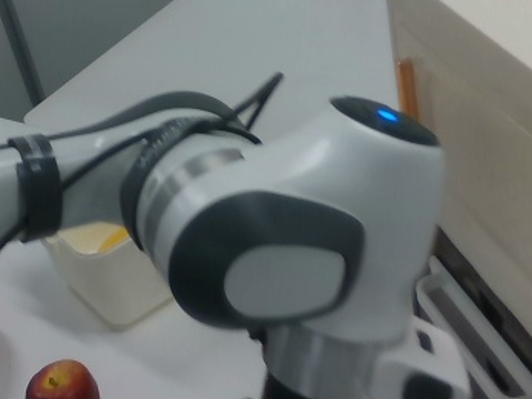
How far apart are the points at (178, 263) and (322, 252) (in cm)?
7.8
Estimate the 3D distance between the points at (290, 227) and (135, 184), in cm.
11.1
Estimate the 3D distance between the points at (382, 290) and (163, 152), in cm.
15.3
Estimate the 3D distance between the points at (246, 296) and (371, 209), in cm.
8.8
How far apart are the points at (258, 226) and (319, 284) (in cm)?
5.2
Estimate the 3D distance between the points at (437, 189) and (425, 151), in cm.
2.8
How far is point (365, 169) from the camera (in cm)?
51.7
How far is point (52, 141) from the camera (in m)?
0.58
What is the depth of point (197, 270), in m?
0.50
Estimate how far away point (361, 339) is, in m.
0.56
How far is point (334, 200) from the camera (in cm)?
51.6
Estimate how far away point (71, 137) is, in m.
0.59
